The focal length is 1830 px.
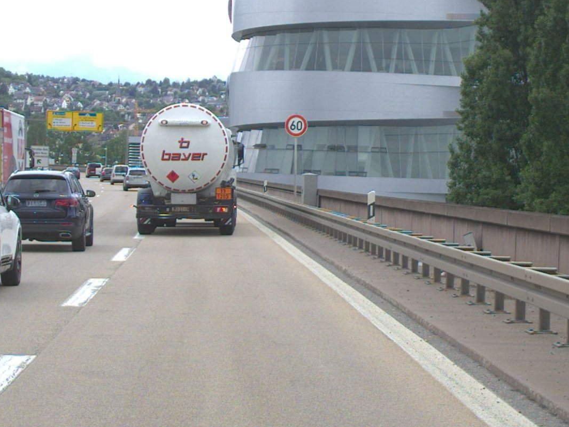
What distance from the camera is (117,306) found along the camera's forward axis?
2148 cm

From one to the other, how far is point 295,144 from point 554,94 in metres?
15.3

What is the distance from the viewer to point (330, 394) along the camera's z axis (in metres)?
13.1

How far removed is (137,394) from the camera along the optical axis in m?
12.8

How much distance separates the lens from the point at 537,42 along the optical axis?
261ft

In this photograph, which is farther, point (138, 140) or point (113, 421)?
point (138, 140)

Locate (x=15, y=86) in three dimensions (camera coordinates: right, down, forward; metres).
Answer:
(-8.06, -3.76, 54.56)

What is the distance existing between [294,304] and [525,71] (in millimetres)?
58621

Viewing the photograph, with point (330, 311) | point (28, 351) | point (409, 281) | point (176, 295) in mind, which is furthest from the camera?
point (409, 281)

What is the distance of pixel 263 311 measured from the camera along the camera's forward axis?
20879 millimetres

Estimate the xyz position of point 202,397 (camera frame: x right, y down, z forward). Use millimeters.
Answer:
(-572, 1273, 12791)

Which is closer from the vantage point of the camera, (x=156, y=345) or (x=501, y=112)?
(x=156, y=345)

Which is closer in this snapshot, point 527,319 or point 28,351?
point 28,351

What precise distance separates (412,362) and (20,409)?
4467mm

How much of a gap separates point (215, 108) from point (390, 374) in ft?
105

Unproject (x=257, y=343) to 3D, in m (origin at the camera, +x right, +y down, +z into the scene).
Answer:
(-0.25, 1.19, 16.97)

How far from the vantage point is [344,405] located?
1244 cm

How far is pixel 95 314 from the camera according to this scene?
20299 millimetres

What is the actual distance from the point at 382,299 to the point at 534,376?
973 centimetres

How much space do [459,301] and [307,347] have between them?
5.65 meters

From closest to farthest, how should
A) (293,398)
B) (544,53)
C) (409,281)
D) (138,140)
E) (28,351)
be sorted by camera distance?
(293,398), (28,351), (409,281), (138,140), (544,53)

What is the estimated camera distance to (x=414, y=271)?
28.7 meters

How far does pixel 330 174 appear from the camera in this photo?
62.3 meters
